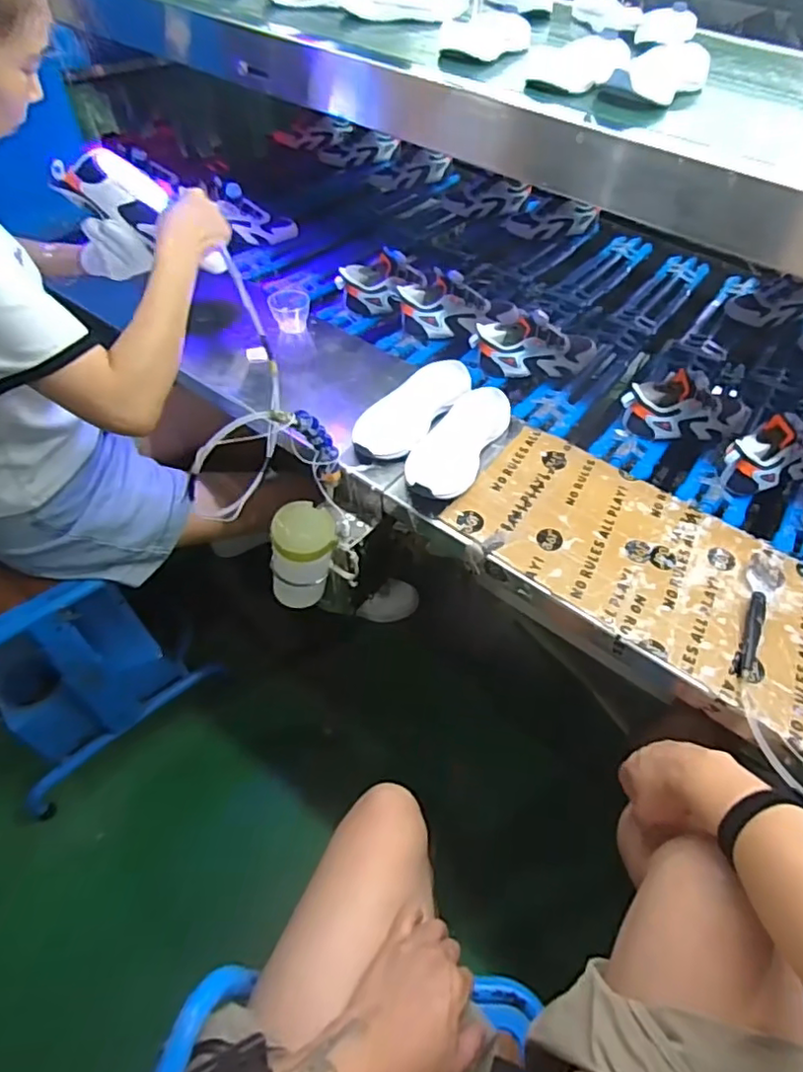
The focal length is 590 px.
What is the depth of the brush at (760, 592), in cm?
69.1
